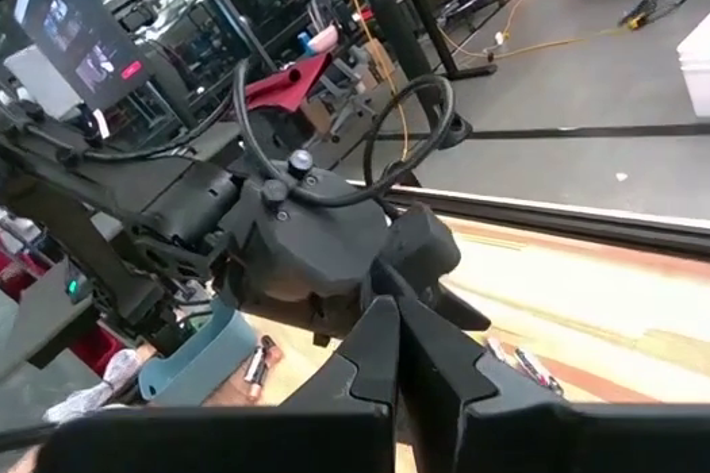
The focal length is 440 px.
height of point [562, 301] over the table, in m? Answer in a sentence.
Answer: Point [562, 301] is 0.000 metres above the table.
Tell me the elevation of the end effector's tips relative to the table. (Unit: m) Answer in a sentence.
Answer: The fingertips are 0.254 metres off the table.
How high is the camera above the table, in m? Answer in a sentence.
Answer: The camera is 0.327 metres above the table.
